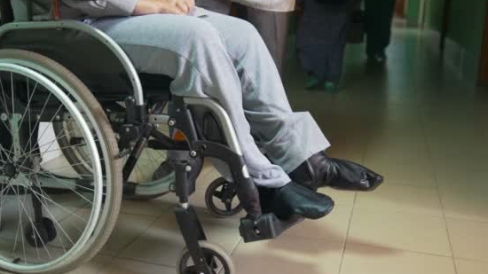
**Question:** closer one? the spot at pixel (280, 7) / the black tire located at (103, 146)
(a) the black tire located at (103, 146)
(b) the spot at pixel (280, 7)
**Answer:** (a)

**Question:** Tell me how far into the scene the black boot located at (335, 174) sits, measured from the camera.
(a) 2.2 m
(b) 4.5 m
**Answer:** (a)

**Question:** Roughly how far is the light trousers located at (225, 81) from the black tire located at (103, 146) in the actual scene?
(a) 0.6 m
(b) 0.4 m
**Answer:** (b)

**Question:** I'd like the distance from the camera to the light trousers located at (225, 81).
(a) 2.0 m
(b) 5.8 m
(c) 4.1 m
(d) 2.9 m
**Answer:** (a)

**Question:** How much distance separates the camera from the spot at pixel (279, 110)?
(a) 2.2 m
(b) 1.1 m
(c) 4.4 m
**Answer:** (a)

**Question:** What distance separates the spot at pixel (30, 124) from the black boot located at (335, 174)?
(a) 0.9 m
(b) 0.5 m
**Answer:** (a)

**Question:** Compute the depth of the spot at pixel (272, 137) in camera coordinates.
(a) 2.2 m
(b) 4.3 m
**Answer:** (a)

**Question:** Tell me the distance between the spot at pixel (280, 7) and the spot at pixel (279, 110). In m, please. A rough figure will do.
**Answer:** 0.5 m

